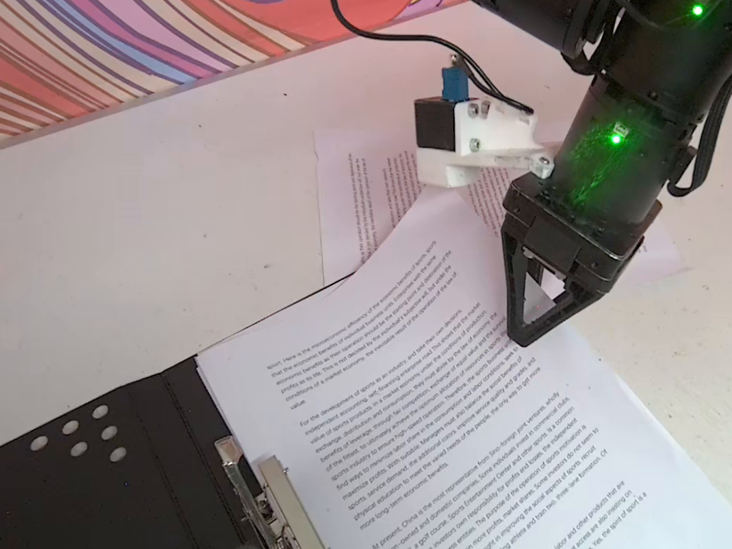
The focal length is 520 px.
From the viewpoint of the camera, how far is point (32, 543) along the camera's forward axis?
326 millimetres

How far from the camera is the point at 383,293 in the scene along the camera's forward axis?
1.322 ft

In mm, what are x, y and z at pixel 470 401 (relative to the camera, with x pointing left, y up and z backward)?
(-70, -79, -342)

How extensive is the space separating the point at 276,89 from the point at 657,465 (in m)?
0.474

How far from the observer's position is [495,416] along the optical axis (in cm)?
33.4

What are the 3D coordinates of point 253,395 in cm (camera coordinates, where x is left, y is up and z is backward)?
(6.5, -7.2, -36.4)

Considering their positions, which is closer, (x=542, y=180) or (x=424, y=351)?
(x=542, y=180)

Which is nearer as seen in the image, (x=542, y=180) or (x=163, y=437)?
(x=542, y=180)

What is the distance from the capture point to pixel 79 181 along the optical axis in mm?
498

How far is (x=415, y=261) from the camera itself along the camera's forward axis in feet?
1.372

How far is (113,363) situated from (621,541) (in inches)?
13.20

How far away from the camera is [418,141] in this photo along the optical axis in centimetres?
32.4

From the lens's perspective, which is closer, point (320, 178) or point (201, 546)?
point (201, 546)

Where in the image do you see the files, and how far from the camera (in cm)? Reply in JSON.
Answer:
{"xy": [496, 472], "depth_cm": 31.3}

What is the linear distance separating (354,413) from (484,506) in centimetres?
9.9

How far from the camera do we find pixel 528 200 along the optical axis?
0.278 metres

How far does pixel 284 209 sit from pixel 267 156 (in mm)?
64

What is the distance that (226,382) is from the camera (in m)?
0.372
